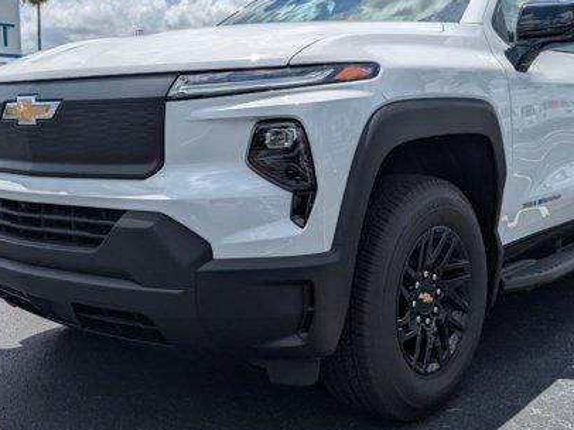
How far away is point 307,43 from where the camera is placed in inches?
94.0

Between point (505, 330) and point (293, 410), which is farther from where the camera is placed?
point (505, 330)

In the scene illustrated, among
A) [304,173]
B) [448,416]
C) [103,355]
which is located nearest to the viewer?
[304,173]

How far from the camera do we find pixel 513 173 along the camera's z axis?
3114 millimetres

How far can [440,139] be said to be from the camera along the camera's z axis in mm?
2844

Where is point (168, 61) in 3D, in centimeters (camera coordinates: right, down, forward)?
(-37, -48, 241)

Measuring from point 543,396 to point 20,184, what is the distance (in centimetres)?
210

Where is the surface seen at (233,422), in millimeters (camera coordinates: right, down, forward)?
(-188, 747, 2850)

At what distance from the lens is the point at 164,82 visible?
7.84 ft

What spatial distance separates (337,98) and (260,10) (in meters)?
1.92

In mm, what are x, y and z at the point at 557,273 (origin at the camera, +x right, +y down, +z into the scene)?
(1220, 266, 3397)

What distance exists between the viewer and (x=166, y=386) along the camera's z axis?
320cm

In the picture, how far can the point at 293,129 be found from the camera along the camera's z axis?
225cm

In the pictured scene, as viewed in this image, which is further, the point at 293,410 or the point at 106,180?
the point at 293,410

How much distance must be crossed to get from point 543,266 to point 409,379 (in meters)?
1.21

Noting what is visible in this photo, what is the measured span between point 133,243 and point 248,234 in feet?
1.17

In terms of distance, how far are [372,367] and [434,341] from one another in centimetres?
41

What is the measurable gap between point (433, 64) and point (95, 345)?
2.09 metres

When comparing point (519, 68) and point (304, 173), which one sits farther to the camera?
point (519, 68)

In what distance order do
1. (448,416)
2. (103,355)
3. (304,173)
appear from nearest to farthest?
1. (304,173)
2. (448,416)
3. (103,355)

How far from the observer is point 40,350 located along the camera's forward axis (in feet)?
12.1

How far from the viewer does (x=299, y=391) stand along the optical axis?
123 inches

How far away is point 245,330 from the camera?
91.5 inches
